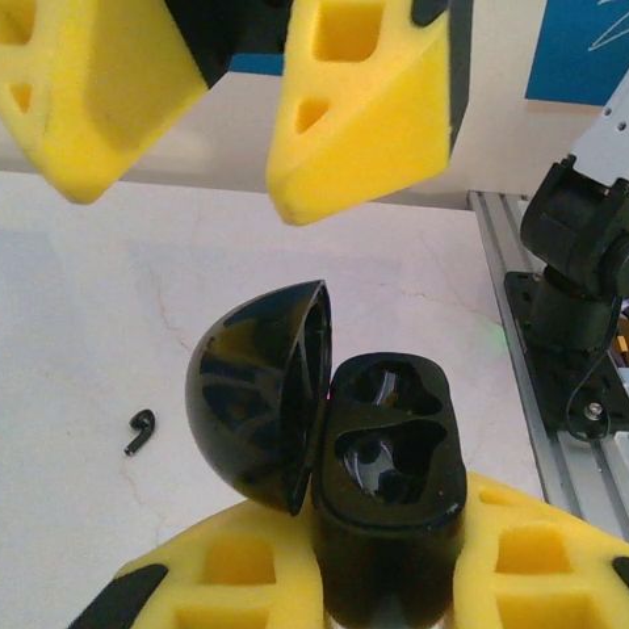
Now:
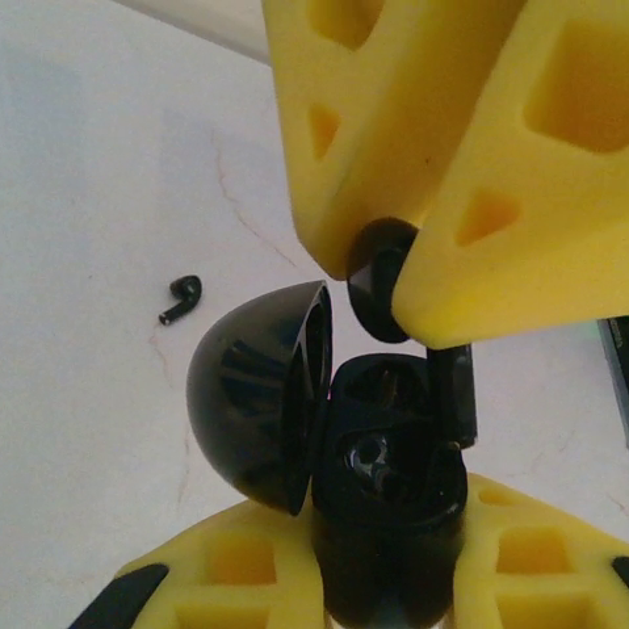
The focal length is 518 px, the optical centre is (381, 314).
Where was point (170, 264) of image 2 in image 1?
[128, 404]
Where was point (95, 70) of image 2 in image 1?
[49, 249]
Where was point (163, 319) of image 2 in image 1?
[127, 452]
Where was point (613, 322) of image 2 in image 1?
[519, 331]
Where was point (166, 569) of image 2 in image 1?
on the gripper
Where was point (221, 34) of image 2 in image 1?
[151, 171]
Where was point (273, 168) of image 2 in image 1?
[206, 288]
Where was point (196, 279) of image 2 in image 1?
[149, 411]
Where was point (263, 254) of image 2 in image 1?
hidden
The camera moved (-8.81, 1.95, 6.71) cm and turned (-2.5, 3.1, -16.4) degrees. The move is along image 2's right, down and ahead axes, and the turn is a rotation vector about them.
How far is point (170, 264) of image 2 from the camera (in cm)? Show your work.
Same point in image 1: (128, 404)
Lens distortion: small
Without the rotation = (128, 404) rotated by (2.5, -3.1, 16.4) degrees = (81, 303)
Parallax in x = 81 - 170 = -89 px
Pixels from centre = 81 - 381 = -300 px
Depth = (focal length · move right - pixels from centre · move ahead) / parallax = (518 · (-8.81) - (-300) · 6.71) / (-89) = (-4563.58 - (-2013)) / (-89) = -2550.58 / (-89) = 28.7 cm
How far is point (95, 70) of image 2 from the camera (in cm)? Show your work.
Same point in image 1: (49, 249)
Lens distortion: small
Without the rotation = (49, 249) rotated by (2.5, -3.1, 16.4) degrees = (42, 124)
Parallax in y = 124 - 70 = 54 px
Pixels from centre = 124 - 314 = -190 px
Depth = (focal length · move down - pixels from centre · move ahead) / parallax = (518 · 1.95 - (-190) · 6.71) / 54 = (1010.1 - (-1274.9)) / 54 = 2285 / 54 = 42.3 cm
